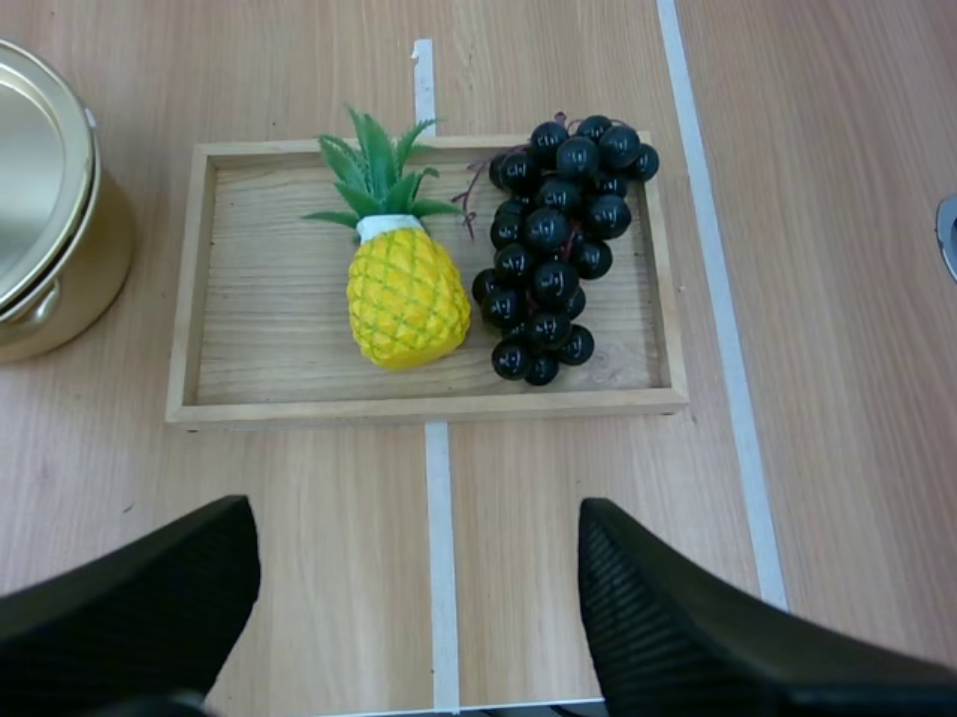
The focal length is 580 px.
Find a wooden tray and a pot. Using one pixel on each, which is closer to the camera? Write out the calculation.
Wooden tray: pixel (266, 354), depth ≈ 30.7 cm
Pot: pixel (65, 215), depth ≈ 25.5 cm
Depths: 25.5 < 30.7
Closer to the camera: pot
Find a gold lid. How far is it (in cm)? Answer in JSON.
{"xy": [45, 130], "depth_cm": 27.3}
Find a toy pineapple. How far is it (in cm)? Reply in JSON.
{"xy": [410, 309], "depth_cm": 25.5}
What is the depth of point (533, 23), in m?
0.38
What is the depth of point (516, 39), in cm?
37.3
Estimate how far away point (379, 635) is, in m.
0.28
